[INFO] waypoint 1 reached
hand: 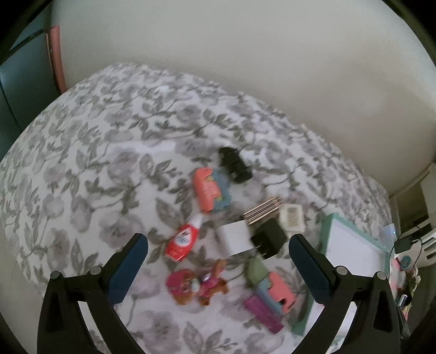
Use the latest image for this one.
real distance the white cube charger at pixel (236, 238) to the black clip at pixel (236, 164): 0.12 meters
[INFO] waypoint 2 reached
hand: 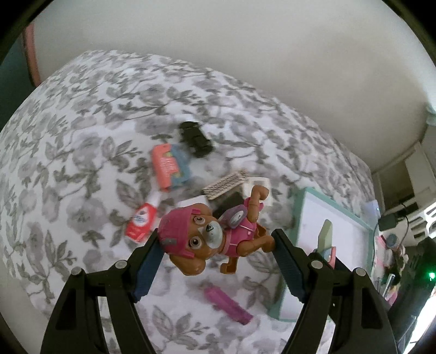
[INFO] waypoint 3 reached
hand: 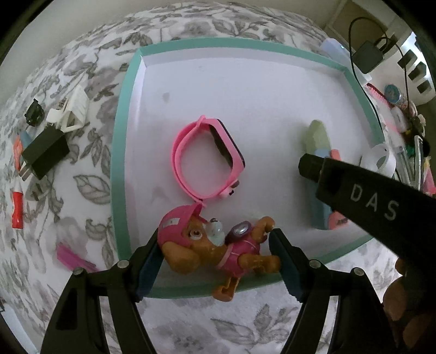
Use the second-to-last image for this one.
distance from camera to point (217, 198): 0.24 meters
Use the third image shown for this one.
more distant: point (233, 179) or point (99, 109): Point (99, 109)
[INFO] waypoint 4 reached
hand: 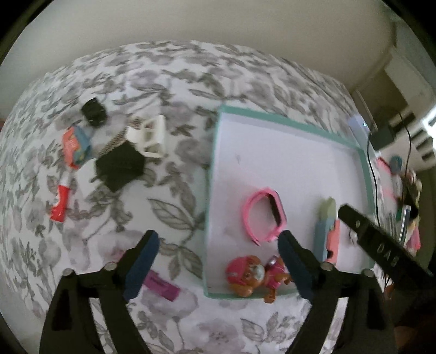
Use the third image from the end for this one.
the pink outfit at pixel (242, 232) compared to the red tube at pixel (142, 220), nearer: The pink outfit
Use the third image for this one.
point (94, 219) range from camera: 0.12 meters
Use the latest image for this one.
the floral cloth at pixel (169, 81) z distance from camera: 0.24 meters
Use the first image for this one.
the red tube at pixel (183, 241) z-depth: 0.20 meters
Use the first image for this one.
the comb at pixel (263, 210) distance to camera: 0.25 meters
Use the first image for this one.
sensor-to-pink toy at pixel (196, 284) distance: 0.17 meters
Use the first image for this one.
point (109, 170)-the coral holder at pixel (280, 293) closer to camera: The coral holder at pixel (280, 293)
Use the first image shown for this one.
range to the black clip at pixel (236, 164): 0.27 meters
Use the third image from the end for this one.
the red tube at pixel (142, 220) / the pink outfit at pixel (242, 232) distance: 0.14 meters
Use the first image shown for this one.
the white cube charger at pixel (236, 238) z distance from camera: 0.21 meters
